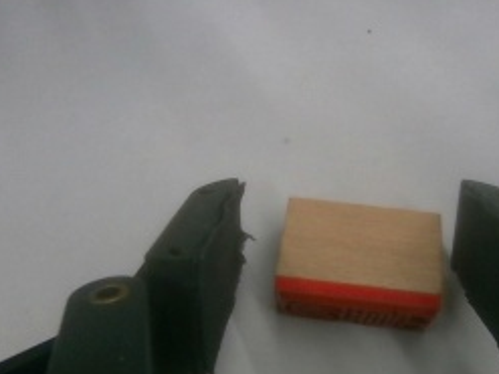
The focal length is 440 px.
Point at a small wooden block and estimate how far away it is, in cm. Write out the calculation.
Location: (360, 259)
Edge pixels: (279, 253), (446, 274)
Span in pixels = sqrt((446 - 279)^2 + (274 - 253)^2) = 168 px
True span: about 3.2 cm
Depth = focal length * true span / span in pixels = 440 * 3.2 / 168 = 8.4 cm
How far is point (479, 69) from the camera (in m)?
0.147
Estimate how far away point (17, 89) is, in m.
0.138
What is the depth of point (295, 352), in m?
0.100
